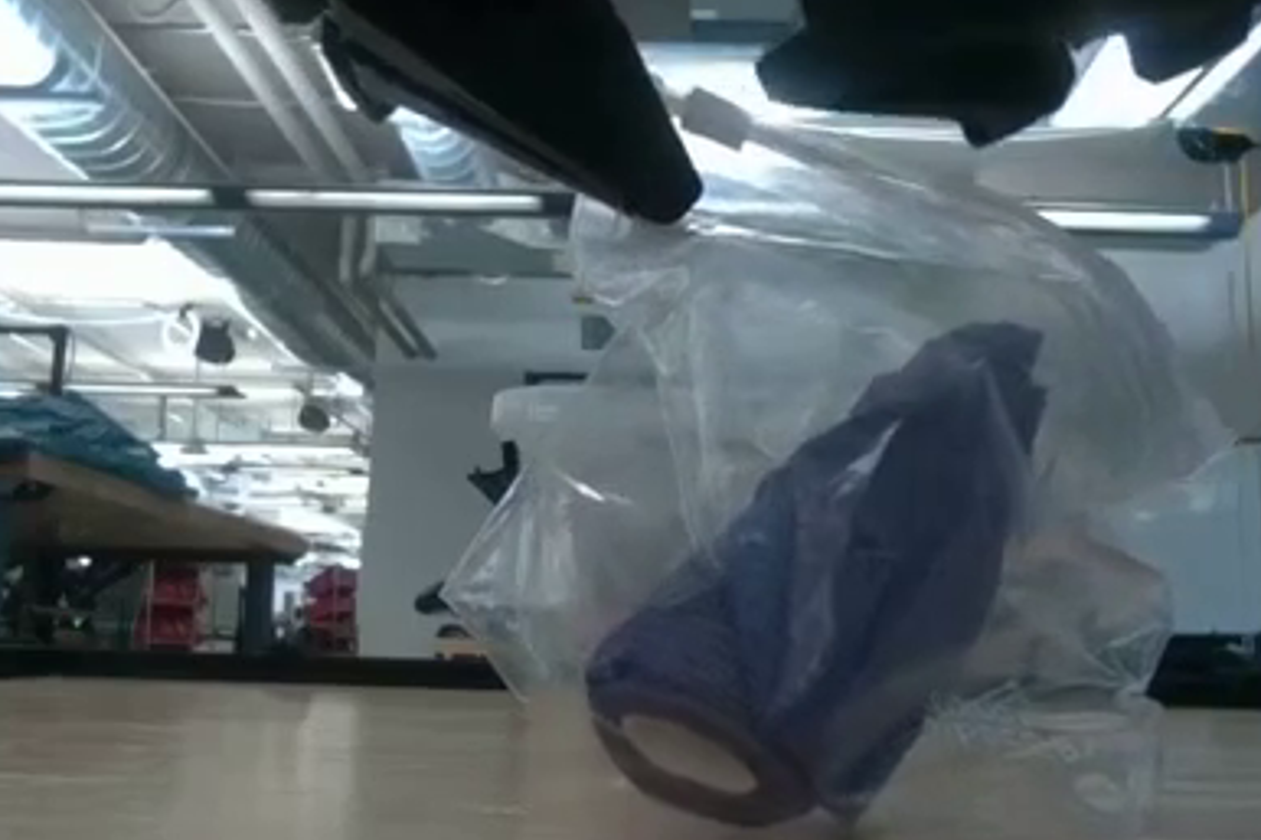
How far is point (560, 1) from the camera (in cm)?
20.8
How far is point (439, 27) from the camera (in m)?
0.199
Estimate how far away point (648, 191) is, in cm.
22.2
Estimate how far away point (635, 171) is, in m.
0.220
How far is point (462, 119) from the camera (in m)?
0.227
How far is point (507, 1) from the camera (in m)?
0.207
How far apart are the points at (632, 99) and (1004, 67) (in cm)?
10.5
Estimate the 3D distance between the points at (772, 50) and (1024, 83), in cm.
6.5
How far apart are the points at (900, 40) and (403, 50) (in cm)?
9.7
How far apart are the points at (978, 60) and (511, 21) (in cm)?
12.0
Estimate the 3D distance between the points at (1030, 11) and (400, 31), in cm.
11.8
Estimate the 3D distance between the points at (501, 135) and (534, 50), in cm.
2.2
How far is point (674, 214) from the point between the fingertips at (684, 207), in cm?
0.6
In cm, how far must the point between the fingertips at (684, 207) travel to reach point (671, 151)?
1.3
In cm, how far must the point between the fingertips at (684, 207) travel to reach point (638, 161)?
1.5
